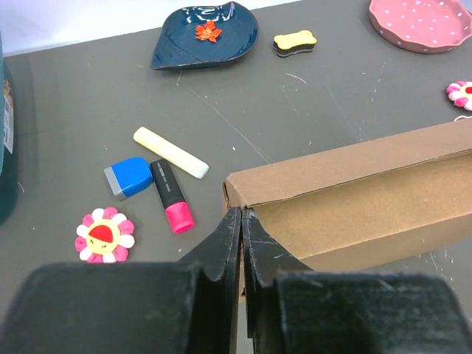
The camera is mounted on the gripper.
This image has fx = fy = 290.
On which side, left or right, of the fingers is the pink-tipped marker?
Left

On which side, left or right, of the fingers is the blue eraser?
Left

On which side, left or right, of the fingers is the flower toy near [104, 241]?
Left

Along the approach direction, how far must the gripper still advance to reach the blue eraser? No need to be exact.
6 inches

Estimate how far from the lens the flower toy near [104, 241] is. No need to be exact.
13 inches

How far must I push the gripper forward so the fingertips line up with the pink-tipped marker? No need to be exact.
4 inches

